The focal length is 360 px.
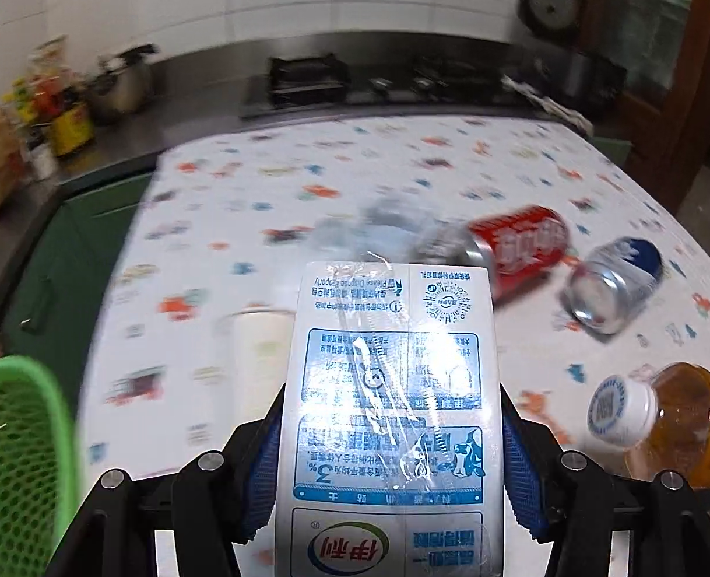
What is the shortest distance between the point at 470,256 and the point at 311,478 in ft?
0.664

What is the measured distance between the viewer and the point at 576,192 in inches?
16.82

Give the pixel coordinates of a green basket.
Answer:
(4, 482)

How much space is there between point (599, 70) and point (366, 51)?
2.329 ft

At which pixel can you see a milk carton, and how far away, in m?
[390, 418], 0.094 m

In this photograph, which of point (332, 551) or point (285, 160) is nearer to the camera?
point (332, 551)

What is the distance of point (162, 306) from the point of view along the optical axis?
0.981ft

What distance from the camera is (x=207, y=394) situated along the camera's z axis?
0.240 metres

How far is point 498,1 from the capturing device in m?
0.891

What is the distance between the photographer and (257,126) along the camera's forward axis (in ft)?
2.006

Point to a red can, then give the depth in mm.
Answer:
(524,245), 254 mm

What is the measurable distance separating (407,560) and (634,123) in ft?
4.145

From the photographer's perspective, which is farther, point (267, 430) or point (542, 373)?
point (542, 373)

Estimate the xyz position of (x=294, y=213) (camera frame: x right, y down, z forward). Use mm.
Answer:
(-67, -82, 385)

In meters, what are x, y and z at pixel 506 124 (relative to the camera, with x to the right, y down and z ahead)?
(0.285, -0.321, 0.600)

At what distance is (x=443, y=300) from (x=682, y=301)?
38.3cm

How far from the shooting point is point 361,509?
82 mm

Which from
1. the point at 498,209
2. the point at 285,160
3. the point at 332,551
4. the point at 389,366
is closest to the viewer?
the point at 332,551

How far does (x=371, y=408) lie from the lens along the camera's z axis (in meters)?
0.096

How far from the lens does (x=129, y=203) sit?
0.649 metres

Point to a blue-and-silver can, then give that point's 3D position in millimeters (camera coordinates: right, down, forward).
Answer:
(615, 286), at (201, -3, 227)
